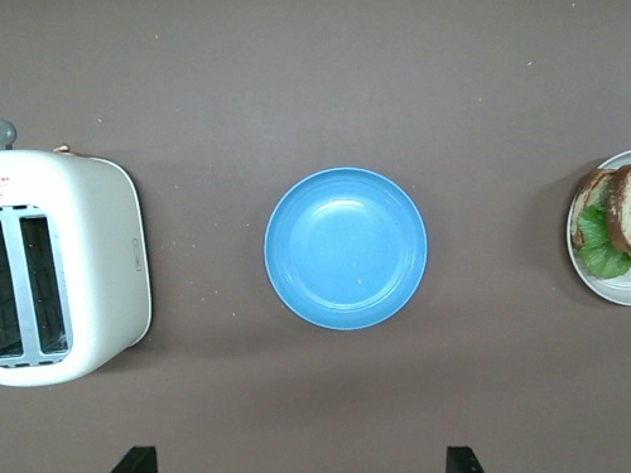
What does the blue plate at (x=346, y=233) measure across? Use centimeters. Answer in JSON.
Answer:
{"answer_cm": 19.7}
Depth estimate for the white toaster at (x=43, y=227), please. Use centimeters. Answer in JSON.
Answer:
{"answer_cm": 47.5}
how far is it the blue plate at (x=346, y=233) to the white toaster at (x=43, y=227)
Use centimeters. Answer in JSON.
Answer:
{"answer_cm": 32.9}
